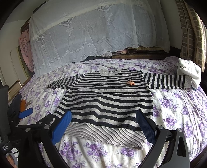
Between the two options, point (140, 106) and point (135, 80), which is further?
point (135, 80)

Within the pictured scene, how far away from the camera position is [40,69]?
2.799 feet

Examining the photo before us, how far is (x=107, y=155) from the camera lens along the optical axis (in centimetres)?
14.6

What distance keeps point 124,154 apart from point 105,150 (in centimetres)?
5.1

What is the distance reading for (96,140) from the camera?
0.180 metres

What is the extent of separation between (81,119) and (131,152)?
0.182 m

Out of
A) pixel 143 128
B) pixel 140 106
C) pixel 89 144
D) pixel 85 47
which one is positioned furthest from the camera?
pixel 85 47

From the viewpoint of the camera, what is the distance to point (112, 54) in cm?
80.9

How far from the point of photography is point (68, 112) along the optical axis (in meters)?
0.105

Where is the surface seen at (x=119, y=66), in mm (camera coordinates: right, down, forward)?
(116, -161, 570)

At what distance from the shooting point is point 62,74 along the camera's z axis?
67.2 cm

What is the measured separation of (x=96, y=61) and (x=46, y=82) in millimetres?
531

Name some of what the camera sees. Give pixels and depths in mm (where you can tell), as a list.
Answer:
- floral bed cover [174, 103]
- small orange emblem [131, 83]: 371 mm
- small black-and-grey striped sweater [107, 103]: 291 mm
- white garment [189, 71]
- white lace cloth [88, 36]

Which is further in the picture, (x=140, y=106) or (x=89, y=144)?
(x=140, y=106)

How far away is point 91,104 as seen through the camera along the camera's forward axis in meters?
0.273

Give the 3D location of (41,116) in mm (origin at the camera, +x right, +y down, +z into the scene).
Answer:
(-294, 132, 272)

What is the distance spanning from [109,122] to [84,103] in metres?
0.121

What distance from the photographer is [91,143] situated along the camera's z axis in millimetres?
174
